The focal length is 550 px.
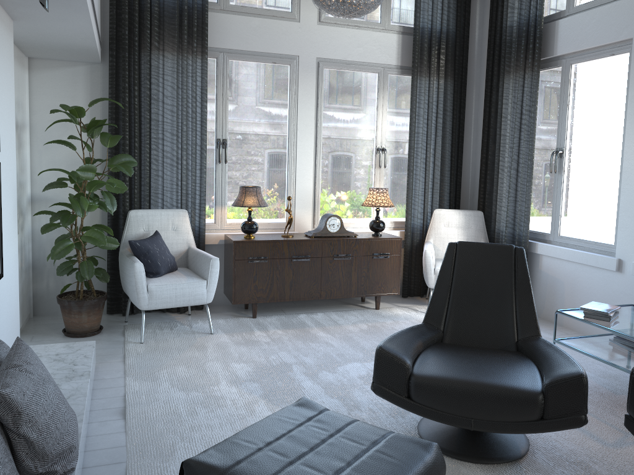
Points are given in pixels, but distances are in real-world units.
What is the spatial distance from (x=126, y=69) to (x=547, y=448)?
3553mm

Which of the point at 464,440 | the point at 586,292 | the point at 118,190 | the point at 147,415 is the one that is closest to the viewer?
the point at 464,440

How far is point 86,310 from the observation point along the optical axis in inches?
142

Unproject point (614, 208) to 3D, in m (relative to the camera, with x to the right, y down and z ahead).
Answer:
(2.09, -0.05, 3.85)

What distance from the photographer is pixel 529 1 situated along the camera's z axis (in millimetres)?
4411

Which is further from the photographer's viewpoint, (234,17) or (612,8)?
(234,17)

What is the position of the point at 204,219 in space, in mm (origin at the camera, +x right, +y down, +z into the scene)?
(-887, 29, 4307)

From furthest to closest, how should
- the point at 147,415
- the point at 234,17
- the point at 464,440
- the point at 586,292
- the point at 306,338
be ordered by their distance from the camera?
the point at 234,17 > the point at 586,292 > the point at 306,338 > the point at 147,415 > the point at 464,440

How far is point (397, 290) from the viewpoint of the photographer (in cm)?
454

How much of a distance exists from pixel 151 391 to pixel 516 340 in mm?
1818

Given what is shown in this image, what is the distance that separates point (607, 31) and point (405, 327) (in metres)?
2.53

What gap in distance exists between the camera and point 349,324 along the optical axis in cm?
411

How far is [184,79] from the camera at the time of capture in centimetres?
414

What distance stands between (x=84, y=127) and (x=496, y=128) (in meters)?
3.35

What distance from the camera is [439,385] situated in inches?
85.3

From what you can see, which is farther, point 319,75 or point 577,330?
point 319,75

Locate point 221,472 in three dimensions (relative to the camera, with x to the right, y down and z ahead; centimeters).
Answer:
(-25, 68, 145)

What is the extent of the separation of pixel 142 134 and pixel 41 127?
2.32 ft

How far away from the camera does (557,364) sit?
2194mm

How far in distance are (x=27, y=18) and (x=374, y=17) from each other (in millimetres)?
2891

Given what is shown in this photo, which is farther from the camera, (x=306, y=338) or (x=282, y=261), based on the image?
(x=282, y=261)

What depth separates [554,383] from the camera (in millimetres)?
2048

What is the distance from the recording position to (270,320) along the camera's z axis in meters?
4.14
